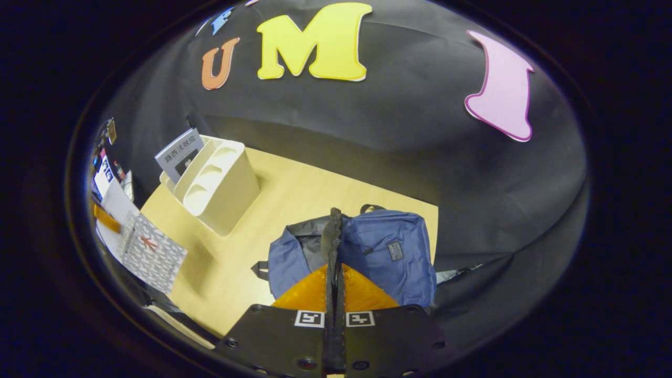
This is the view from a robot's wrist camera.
Seen from the camera, the surface at [347, 308] lies at a depth of 78mm.
Seen from the camera, the bookshelf seen at [220, 184] lies at a depth of 346mm.
Seen from the camera, the schoolbag seen at [388, 252] lies at a depth of 360mm.
Seen from the camera, the surface at [394, 171] lies at a depth of 456mm.
Seen from the camera, the surface at [385, 272] lies at a depth of 338mm.
Seen from the camera, the surface at [241, 248] lies at a depth of 426mm.
